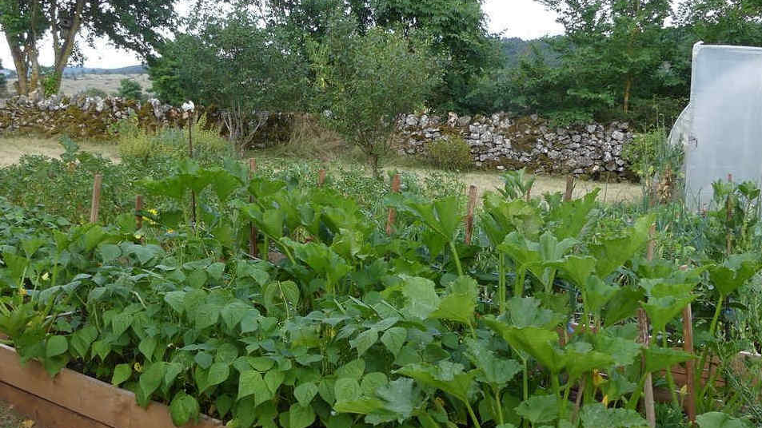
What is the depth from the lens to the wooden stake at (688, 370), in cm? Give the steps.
Edge pixels: (687, 305), (691, 421)
Real span across the line of sight ≈ 30.5 cm
Span in the image = √((691 - 687)² + (421 - 305)²) = 116 px
Focal length ≈ 800 px
Distance from the camera = focal length × real span / span in the image = 800 × 30.5 / 116 = 210.3 cm
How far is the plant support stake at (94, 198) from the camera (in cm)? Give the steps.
Edge pixels: (98, 173), (93, 223)
Real span across the line of sight ≈ 22.4 cm
Span in the image = √((98 - 93)² + (223 - 173)²) = 50 px
Distance from the camera = focal length × real span / span in the image = 800 × 22.4 / 50 = 358.4 cm
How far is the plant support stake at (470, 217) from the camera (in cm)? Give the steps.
Edge pixels: (473, 185), (469, 243)
Real span across the line of sight ≈ 20.5 cm
Span in the image = √((473 - 469)² + (243 - 185)²) = 58 px
Distance from the camera = focal length × real span / span in the image = 800 × 20.5 / 58 = 282.8 cm
